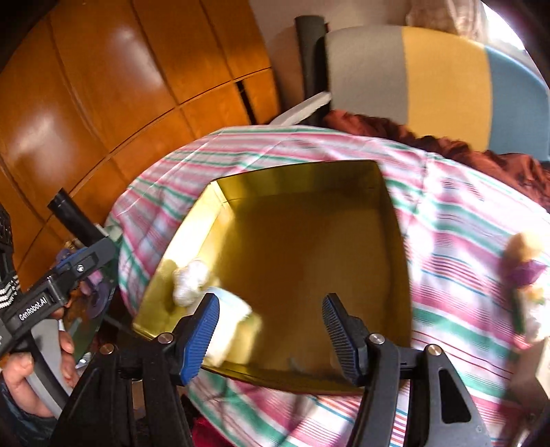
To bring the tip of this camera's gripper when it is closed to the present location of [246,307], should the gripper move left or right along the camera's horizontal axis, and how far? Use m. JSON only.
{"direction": "left", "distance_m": 0.025}

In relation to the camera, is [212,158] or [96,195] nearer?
[212,158]

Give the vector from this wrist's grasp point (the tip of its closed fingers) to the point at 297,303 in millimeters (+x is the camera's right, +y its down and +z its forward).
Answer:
(28, 32, 89)

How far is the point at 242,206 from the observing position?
35.6 centimetres

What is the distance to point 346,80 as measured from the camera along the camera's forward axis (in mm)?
711

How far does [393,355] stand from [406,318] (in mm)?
100

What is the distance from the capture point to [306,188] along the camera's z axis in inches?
12.88

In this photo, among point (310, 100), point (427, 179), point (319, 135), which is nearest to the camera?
point (427, 179)

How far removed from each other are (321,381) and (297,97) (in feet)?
4.749

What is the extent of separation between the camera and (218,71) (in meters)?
0.831

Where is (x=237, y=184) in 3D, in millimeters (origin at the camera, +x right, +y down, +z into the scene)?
(-57, -95, 352)

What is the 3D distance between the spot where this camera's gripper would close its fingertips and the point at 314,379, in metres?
0.104

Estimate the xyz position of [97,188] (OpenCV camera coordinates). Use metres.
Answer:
(-0.691, -0.205, 0.613)

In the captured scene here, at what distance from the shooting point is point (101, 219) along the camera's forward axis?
66.0 centimetres

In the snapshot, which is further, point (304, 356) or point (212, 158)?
point (212, 158)

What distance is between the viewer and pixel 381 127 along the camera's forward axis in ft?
1.465

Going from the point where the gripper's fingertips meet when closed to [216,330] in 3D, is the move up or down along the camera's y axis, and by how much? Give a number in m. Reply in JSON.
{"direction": "down", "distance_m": 0.049}

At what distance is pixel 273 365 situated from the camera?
7.14 inches

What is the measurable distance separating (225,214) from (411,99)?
86.6cm

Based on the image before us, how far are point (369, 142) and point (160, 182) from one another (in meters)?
0.591

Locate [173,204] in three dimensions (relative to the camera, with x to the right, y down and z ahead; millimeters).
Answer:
(-228, -83, 454)

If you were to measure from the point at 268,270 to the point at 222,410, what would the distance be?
175 millimetres

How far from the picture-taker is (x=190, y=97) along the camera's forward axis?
2.609ft

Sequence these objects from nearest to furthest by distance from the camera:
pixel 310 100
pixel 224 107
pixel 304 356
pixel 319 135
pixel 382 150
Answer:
1. pixel 304 356
2. pixel 382 150
3. pixel 319 135
4. pixel 310 100
5. pixel 224 107

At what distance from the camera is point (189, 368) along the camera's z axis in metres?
0.066

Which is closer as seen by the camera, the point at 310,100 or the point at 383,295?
the point at 383,295

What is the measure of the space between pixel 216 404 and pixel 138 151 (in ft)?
3.046
